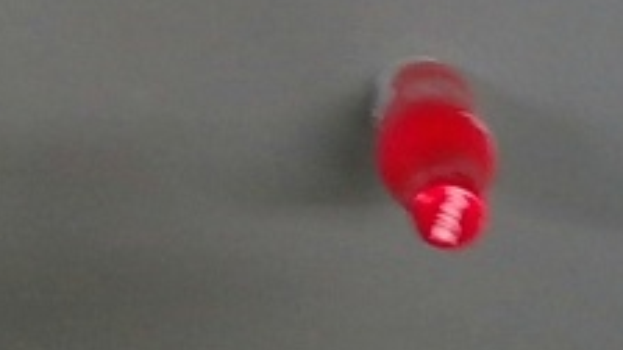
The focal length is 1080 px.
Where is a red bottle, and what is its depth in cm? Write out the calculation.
Location: (432, 143)
Edges: (376, 154), (496, 154)
Size in the image = 496 - 376 = 120 px
Physical size ≈ 5.2 cm
Depth = focal length * physical size / size in the image = 1080 * 5.2 / 120 = 46.8 cm
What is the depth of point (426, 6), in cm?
57.6
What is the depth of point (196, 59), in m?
0.593
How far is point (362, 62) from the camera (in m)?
0.587
